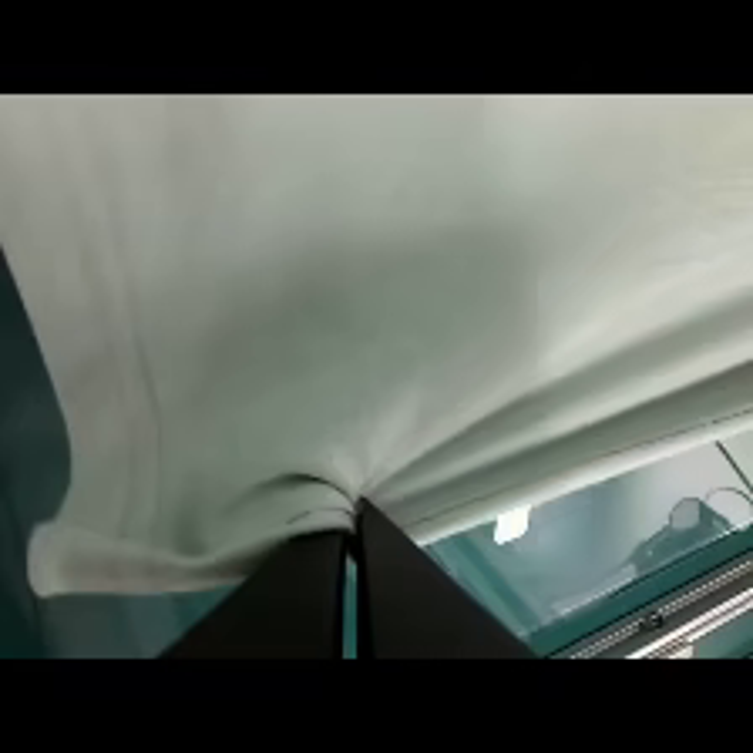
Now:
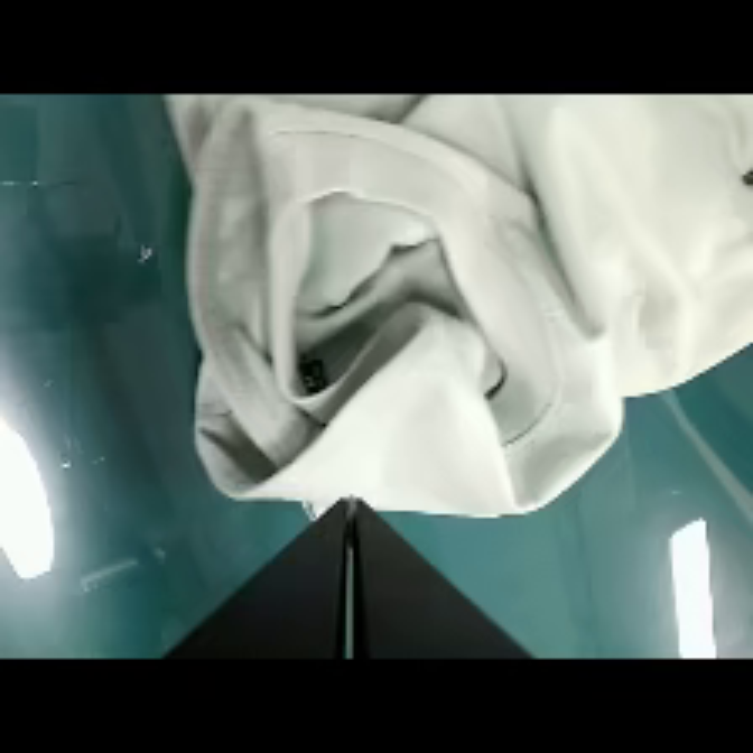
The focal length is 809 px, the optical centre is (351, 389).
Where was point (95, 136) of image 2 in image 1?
out of view
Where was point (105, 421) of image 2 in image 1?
out of view
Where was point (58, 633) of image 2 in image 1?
out of view
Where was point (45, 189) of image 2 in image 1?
out of view
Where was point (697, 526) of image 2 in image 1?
out of view
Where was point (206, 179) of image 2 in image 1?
out of view
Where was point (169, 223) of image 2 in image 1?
out of view
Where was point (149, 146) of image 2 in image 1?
out of view
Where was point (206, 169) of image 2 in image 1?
out of view
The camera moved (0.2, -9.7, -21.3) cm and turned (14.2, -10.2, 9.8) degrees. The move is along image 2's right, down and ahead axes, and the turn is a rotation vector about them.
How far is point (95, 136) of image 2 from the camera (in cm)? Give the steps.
Same point in image 1: out of view, so can't triangulate
Depth by eye ~ 29.8 cm
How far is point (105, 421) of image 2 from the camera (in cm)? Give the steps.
Same point in image 1: out of view, so can't triangulate
Depth by eye ~ 33.2 cm
